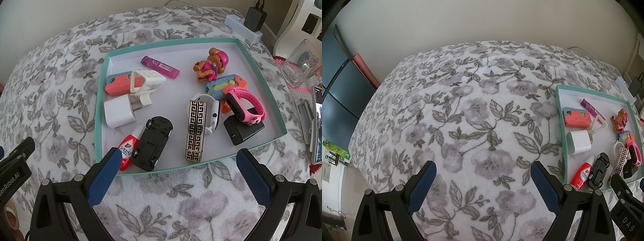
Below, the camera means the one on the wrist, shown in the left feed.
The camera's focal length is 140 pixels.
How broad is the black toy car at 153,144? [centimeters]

4 centimeters.

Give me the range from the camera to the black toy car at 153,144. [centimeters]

17 centimeters.

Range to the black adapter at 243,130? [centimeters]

17 centimeters.

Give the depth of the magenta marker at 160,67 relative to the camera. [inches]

10 inches.

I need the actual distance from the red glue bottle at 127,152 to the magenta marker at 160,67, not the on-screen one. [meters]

0.16 meters.

